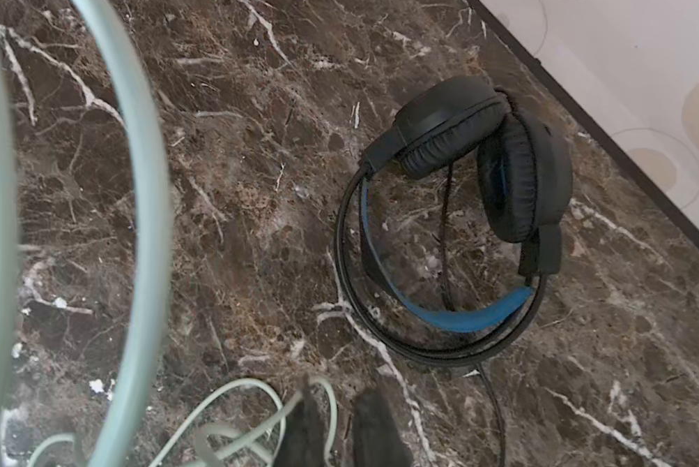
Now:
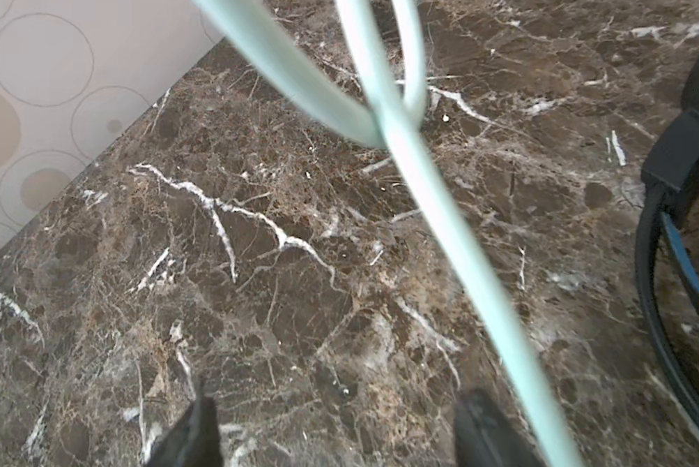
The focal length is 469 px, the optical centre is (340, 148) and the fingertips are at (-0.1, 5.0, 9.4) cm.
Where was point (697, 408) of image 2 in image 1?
[341, 270]
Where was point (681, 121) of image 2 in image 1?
[392, 133]
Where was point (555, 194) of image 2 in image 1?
[313, 133]
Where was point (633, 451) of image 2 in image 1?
[307, 287]
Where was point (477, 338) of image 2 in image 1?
[240, 215]
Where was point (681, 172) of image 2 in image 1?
[382, 158]
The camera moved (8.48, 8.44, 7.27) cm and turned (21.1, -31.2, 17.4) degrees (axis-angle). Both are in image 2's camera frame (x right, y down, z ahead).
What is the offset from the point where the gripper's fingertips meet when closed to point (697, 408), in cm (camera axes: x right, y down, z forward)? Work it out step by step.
In image 1: (341, 270)
Lens distortion: small
With the camera's turn undone = (341, 270) rotated by (-21.1, 31.2, -17.4) degrees = (752, 483)
Shift in y = 483 − 408 = 75 px
Pixels from centre = 483 − 148 = 335 px
Depth = (focal length × move down − pixels from centre × move ahead) ÷ shift = (469 × 8.44 − 335 × 7.27) ÷ 75 = (3958.36 − 2435.45) ÷ 75 = 1522.91 ÷ 75 = 20.3 cm
Right of the camera ≈ 15.5 cm
Down from the camera ≈ 10.5 cm
From the fingertips = (right, down, depth) − fingertips = (15.5, 10.5, 20.3) − (-0.1, 5.0, 9.4) = (15.6, 5.5, 10.9) cm
Would the fingertips close on that exact spot? no
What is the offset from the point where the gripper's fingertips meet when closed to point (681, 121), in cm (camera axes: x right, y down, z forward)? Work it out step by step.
In image 1: (392, 133)
Lens distortion: small
With the camera's turn undone = (392, 133) rotated by (-21.1, 31.2, -17.4) degrees = (734, 264)
Shift in y = 264 − 121 = 143 px
Pixels from centre = 264 − 148 = 116 px
Depth = (focal length × move down − pixels from centre × move ahead) ÷ shift = (469 × 8.44 − 116 × 7.27) ÷ 143 = (3958.36 − 843.32) ÷ 143 = 3115.04 ÷ 143 = 21.8 cm
Right of the camera = (x − centre x) × depth ÷ focal length = (681 − 340) × 21.8 ÷ 469 = 15.9 cm
Down from the camera = (y − centre y) × depth ÷ focal length = (121 − 148) × 21.8 ÷ 469 = -1.3 cm
From the fingertips = (right, down, depth) − fingertips = (15.9, -1.3, 21.8) − (-0.1, 5.0, 9.4) = (16.0, -6.3, 12.4) cm
Would the fingertips close on that exact spot? no
